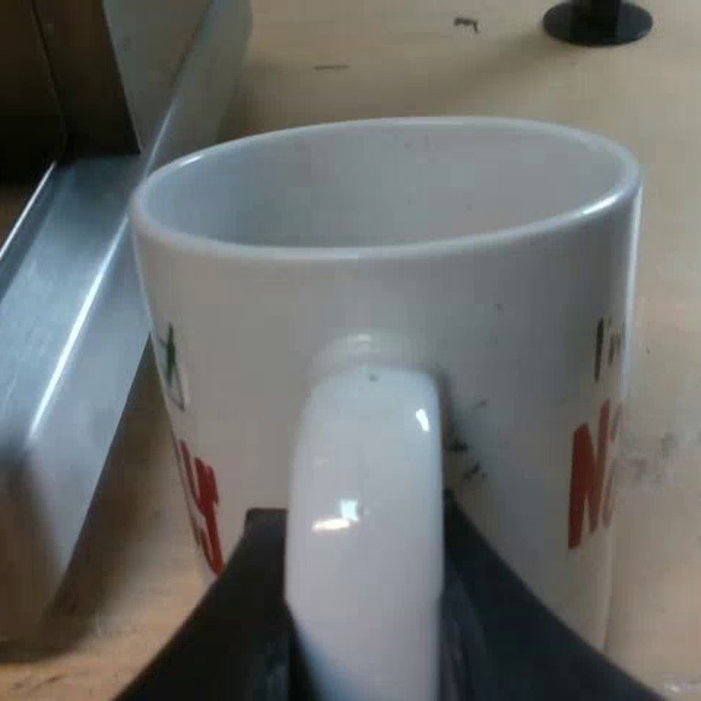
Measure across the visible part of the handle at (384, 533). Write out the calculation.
True size ≈ 1.6 cm
Opposite edges: (286, 533), (441, 533)
Size in pixels = 441 - 286 = 155 px
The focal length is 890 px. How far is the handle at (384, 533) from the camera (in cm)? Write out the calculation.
Depth = focal length * true size / size in pixels = 890 * 1.6 / 155 = 9.2 cm
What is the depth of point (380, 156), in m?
0.186
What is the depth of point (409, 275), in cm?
12.6
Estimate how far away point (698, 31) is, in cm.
41.4
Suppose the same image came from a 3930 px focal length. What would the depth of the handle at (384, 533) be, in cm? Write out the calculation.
Depth = focal length * true size / size in pixels = 3930 * 1.6 / 155 = 40.6 cm
